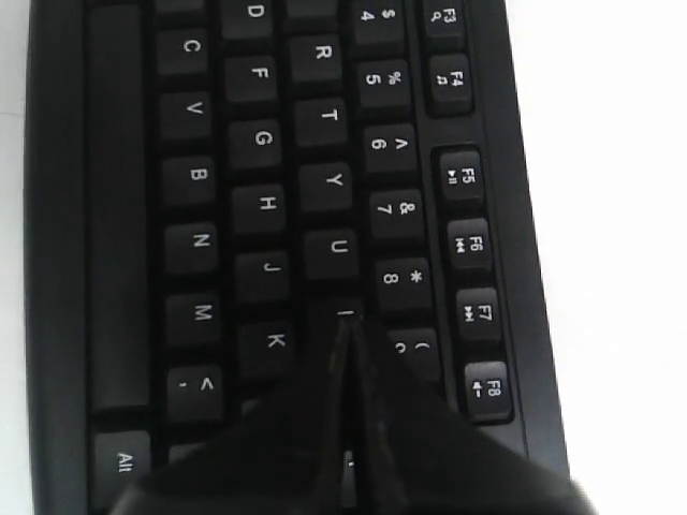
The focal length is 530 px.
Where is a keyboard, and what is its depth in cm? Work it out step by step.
Location: (256, 172)
Edges: (26, 259), (532, 231)
Size in pixels = sqrt((532 - 26)**2 + (259 - 231)**2) = 507 px
Physical size ~ 13.9 cm
Distance = focal length * physical size / size in pixels = 530 * 13.9 / 507 = 14.5 cm
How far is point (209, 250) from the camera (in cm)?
14.1
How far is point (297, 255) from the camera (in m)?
0.141
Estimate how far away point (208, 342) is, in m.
0.138
